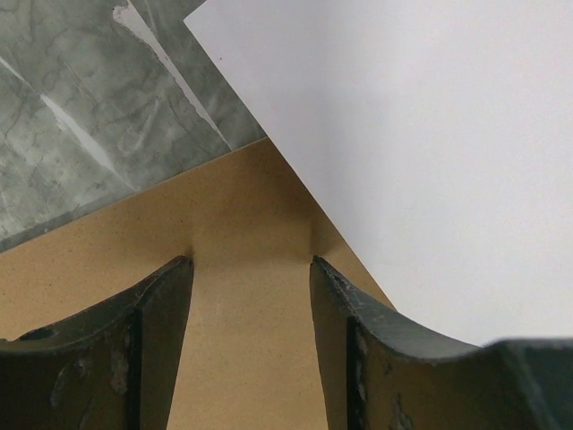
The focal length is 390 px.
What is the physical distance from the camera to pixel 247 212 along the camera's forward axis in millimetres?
149

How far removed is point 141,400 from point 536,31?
0.558ft

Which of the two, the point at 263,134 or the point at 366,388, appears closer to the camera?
the point at 366,388

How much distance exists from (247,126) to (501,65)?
0.308 ft

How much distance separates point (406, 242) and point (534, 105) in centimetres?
7.0

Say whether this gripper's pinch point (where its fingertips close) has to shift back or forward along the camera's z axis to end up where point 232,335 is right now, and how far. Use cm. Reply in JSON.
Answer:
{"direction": "forward", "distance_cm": 2.1}

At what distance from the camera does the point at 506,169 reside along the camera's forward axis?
0.520ft

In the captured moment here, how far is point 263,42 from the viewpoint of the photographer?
0.417 feet

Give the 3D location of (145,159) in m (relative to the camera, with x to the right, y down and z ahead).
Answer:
(-0.051, -0.020, 0.137)

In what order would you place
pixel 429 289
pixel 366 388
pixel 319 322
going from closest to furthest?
pixel 366 388 < pixel 319 322 < pixel 429 289

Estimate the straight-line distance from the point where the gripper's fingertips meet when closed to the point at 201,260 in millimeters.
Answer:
20

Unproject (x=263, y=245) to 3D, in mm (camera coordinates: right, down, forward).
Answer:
(-9, 12, 155)

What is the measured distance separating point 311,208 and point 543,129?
0.095 m

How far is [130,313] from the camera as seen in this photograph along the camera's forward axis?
0.281 feet

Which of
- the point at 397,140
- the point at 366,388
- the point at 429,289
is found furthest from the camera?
the point at 429,289

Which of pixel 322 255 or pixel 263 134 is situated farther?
pixel 322 255

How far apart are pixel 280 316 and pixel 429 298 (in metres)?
0.068

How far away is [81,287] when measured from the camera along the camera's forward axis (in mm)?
150

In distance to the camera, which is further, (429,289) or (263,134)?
(429,289)

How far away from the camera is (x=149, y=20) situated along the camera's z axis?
12.0 centimetres

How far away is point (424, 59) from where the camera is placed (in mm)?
137

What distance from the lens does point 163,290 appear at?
107 millimetres

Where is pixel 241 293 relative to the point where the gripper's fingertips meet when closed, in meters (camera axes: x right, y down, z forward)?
(-0.005, 0.015, 0.014)

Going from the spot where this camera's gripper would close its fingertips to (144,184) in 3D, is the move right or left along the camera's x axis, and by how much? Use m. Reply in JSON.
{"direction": "left", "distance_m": 0.038}

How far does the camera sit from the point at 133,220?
0.143 meters

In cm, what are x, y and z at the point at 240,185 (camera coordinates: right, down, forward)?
(-1.8, -1.1, 14.5)

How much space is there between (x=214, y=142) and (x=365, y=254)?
77mm
